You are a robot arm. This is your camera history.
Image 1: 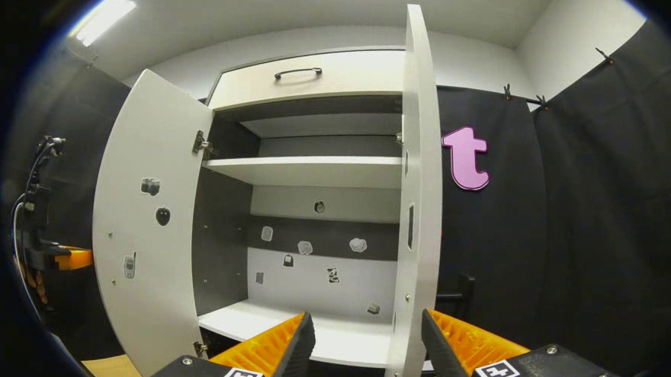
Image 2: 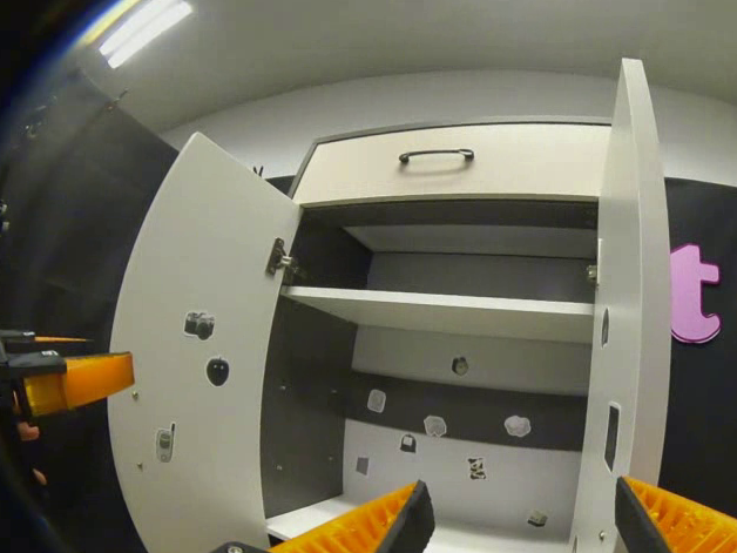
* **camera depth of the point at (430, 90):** 196.5 centimetres
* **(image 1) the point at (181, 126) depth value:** 46.3 centimetres
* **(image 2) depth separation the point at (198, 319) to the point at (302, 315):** 20.4 centimetres
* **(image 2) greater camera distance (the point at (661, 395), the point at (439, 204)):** the point at (439, 204)
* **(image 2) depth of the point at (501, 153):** 50.2 centimetres
